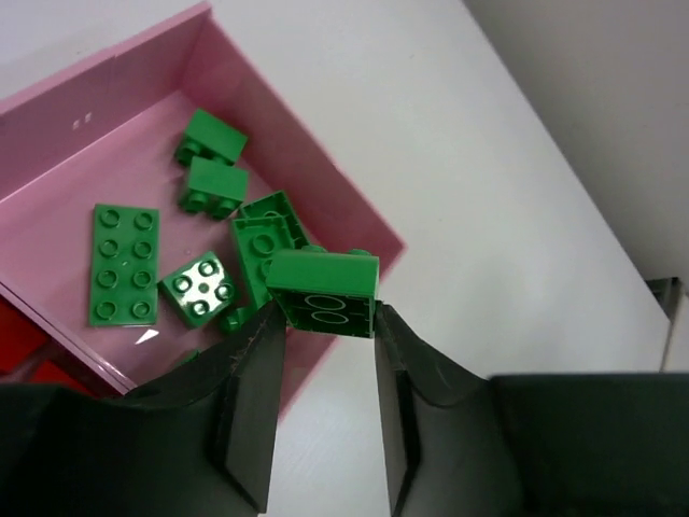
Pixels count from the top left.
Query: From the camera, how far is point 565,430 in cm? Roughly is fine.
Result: Somewhere near 3 cm.
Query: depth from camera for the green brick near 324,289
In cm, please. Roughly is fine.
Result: Maybe 12 cm.
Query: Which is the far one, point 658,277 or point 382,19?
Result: Point 658,277, I'd say.
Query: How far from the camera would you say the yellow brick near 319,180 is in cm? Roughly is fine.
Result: I don't see any yellow brick in this image.
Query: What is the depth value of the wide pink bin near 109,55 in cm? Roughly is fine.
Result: Approximately 18 cm.
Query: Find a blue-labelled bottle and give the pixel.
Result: The camera can't see the blue-labelled bottle from here.
